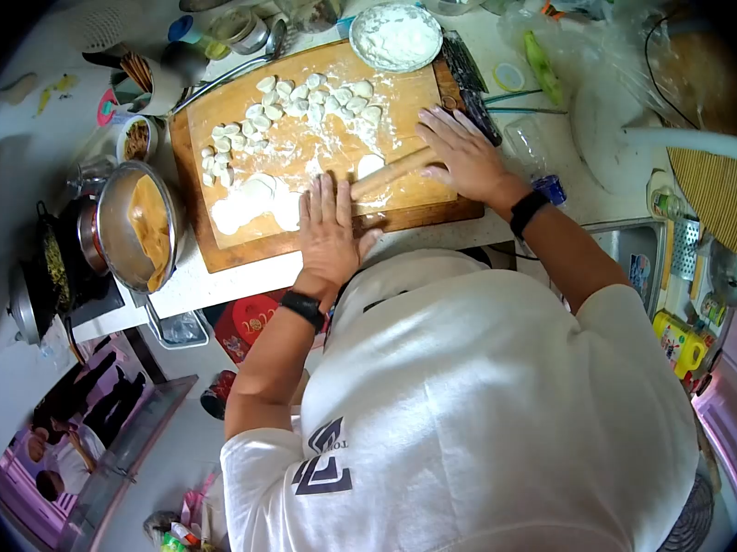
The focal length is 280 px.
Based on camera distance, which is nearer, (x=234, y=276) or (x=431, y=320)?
(x=431, y=320)

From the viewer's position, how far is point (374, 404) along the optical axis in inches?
7.26

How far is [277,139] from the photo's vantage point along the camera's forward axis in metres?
0.434

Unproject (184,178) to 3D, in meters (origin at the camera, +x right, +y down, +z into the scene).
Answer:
(-0.384, -0.211, 0.479)

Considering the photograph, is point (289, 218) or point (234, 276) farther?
point (234, 276)

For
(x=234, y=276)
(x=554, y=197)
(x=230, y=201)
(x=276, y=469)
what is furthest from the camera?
(x=234, y=276)

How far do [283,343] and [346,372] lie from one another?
15.3 centimetres

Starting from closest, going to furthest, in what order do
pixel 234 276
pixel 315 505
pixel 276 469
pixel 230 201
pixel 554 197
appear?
pixel 315 505, pixel 276 469, pixel 554 197, pixel 230 201, pixel 234 276

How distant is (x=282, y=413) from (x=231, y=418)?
67 millimetres

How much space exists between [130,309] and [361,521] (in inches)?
35.98

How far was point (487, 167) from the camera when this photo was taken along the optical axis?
369 mm

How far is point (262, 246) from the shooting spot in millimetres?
530

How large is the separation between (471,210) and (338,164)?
0.800ft

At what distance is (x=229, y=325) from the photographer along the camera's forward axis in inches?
60.10

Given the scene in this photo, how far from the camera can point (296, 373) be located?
1.101ft

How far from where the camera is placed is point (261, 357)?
334 millimetres

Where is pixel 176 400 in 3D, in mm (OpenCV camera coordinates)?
(-1400, 867, 1552)

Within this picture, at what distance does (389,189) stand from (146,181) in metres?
0.553

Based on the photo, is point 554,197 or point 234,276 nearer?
point 554,197

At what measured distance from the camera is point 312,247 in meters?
0.427

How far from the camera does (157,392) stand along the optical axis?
5.453ft

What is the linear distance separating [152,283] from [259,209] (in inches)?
10.75

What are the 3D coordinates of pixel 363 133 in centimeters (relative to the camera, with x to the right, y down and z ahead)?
(-0.8, -23.4, 42.5)
